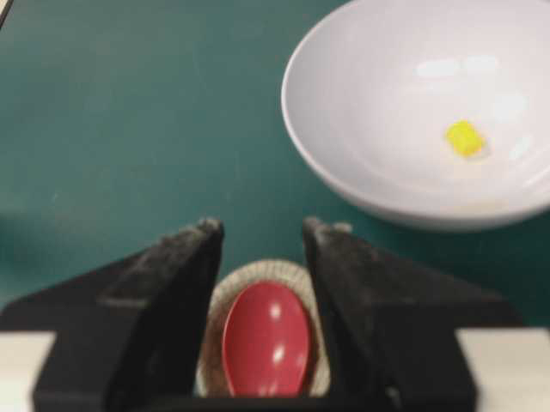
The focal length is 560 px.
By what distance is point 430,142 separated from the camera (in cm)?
30.2

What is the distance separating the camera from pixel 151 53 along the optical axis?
16.27 inches

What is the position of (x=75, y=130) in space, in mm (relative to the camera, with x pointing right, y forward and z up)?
(-132, 376, 57)

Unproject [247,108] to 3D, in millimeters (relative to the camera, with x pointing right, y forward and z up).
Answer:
(-15, 363, 69)

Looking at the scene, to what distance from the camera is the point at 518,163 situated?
0.895ft

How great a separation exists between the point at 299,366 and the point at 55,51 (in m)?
0.329

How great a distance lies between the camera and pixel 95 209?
0.332 meters

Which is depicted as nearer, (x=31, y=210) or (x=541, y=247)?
(x=541, y=247)

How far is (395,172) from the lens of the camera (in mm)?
295

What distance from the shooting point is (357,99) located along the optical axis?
12.20 inches

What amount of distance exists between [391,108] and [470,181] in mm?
65

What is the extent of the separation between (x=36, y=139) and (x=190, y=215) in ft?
0.446

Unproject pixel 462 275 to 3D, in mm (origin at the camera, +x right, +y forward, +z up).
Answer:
(93, 271, -30)

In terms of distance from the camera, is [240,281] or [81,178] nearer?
[240,281]

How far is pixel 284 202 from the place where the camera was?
12.34 inches

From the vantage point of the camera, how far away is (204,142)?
350 millimetres

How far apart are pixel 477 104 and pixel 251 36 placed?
0.586 feet

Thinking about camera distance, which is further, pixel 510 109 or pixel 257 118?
pixel 257 118

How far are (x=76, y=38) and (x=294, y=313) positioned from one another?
1.027 feet

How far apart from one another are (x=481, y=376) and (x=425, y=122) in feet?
0.830

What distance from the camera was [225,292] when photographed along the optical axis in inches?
10.03
